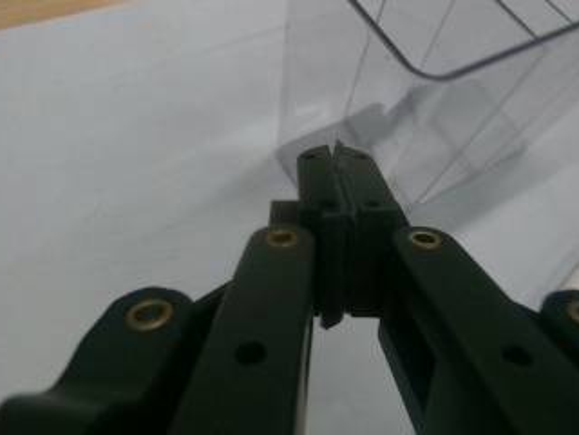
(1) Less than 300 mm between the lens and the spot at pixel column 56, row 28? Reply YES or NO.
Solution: YES.
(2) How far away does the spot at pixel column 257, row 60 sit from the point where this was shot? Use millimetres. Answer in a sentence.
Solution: Seen from the camera, the spot at pixel column 257, row 60 lies at a depth of 215 mm.
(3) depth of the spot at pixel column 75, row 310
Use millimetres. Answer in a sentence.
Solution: Relative to the camera, the spot at pixel column 75, row 310 sits at a depth of 152 mm.
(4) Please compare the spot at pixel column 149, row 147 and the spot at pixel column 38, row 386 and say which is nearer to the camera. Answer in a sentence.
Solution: Of the spot at pixel column 38, row 386 and the spot at pixel column 149, row 147, the one nearer the lens is the spot at pixel column 38, row 386.
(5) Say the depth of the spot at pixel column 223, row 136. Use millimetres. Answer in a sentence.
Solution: The spot at pixel column 223, row 136 is at a depth of 191 mm.
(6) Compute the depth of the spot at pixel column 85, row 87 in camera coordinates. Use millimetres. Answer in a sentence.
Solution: From the viewpoint of this photo, the spot at pixel column 85, row 87 is 197 mm away.
